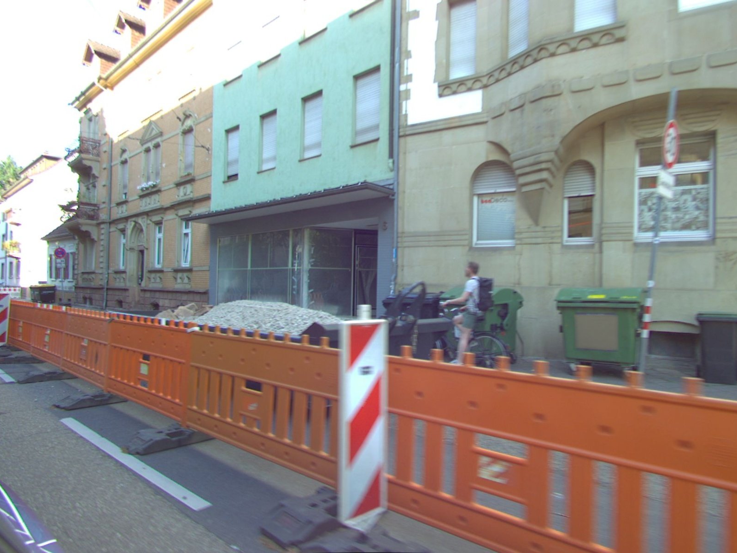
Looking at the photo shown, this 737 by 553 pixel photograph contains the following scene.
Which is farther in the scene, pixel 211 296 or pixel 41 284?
pixel 41 284

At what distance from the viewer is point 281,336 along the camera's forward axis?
609 cm

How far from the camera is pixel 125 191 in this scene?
79.8 feet

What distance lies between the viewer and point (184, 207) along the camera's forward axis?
18375mm

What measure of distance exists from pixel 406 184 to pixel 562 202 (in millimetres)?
3506

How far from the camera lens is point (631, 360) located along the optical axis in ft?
23.1

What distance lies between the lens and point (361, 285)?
13.9 meters

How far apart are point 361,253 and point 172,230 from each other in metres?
9.93

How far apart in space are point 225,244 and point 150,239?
20.4ft

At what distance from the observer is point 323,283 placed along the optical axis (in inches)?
532

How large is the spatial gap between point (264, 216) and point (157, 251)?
9.82 m

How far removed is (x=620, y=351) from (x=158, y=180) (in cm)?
2028

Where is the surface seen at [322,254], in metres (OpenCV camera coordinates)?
(-1.34, -0.62, 13.50)

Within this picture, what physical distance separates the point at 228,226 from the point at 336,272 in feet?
16.6

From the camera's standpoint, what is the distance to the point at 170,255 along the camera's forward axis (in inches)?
774

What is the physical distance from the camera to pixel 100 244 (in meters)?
25.4

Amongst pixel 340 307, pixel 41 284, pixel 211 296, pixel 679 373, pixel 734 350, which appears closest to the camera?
pixel 734 350

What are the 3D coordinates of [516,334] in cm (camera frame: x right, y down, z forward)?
(275, 105, 848)

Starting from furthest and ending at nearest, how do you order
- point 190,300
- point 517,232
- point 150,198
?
point 150,198 → point 190,300 → point 517,232

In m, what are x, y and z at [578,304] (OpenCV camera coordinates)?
(3.43, 0.44, 7.46)

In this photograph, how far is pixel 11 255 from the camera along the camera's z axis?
41.9 m

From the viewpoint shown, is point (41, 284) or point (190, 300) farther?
point (41, 284)

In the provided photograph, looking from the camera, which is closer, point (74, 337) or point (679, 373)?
point (74, 337)
